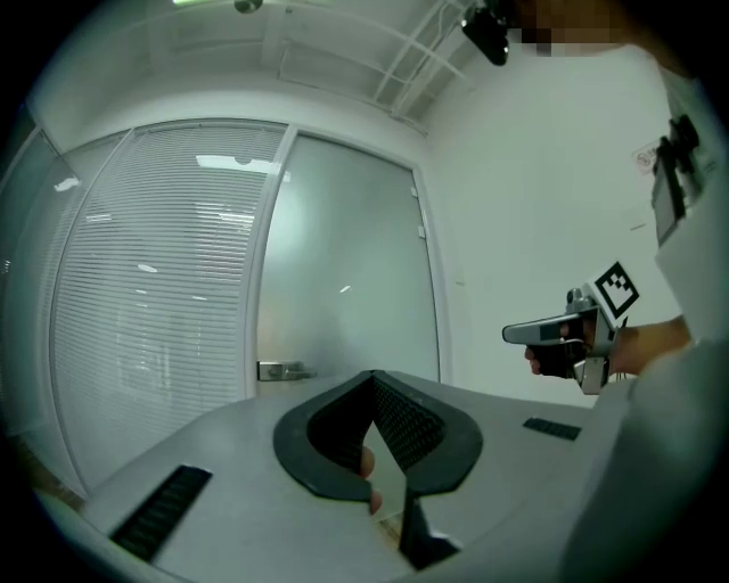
1. Is point (369,246) farther from the camera than point (346,364), or is it the other way around?
point (369,246)
2. Is point (510,363) farther from the camera than point (252,364), or is it the other way around?
point (510,363)
3. Is point (393,355) farther from the camera than point (281,268), or is it the other way around?
point (393,355)
4. Is point (215,241) less than 1000 mm away from where the picture was taken? (yes/no)
yes
